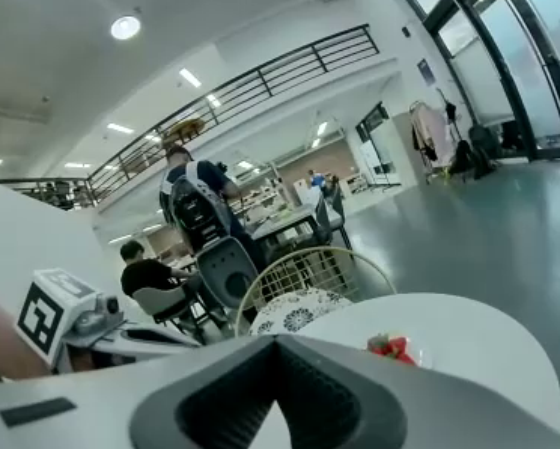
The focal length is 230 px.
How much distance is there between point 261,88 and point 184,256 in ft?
11.911

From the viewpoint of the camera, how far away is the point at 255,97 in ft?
13.532

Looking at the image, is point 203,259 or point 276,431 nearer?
point 276,431

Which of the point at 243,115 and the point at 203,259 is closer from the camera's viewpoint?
the point at 203,259

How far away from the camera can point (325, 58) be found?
3.886 m

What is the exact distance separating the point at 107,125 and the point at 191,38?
8.896 feet

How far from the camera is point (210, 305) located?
2.259 metres

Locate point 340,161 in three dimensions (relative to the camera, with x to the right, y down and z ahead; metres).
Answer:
(1.335, -1.373, 4.817)

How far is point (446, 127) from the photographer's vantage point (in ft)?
9.705

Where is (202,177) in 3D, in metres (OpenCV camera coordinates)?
(-0.483, -0.297, 1.367)

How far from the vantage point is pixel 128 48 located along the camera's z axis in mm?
3306

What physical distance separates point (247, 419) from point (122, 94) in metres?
5.864

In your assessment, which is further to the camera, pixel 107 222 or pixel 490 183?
pixel 107 222

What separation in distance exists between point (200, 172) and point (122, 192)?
173.23 inches

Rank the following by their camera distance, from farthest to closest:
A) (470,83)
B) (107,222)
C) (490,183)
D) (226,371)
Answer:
1. (107,222)
2. (470,83)
3. (490,183)
4. (226,371)

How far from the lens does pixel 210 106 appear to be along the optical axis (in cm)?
430.8

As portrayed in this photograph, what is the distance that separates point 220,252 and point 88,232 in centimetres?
331.4

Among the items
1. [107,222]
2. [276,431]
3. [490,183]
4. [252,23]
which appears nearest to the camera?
[276,431]

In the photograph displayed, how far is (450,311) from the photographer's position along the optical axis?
27.0cm

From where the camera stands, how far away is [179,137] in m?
4.259

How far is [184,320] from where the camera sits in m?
2.108

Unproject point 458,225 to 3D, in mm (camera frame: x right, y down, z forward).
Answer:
(1667, 3, 1816)

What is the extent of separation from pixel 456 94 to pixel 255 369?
169.95 inches
